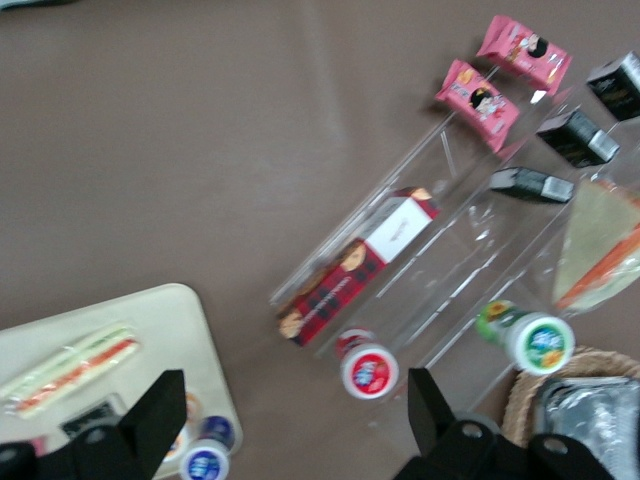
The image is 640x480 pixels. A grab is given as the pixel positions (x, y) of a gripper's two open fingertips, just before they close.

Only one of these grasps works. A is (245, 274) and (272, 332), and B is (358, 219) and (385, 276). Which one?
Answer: B

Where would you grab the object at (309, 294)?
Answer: [[334, 244], [369, 290]]

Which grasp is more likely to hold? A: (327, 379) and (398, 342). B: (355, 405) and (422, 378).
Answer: A

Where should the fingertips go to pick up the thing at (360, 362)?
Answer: [[334, 381], [395, 346]]

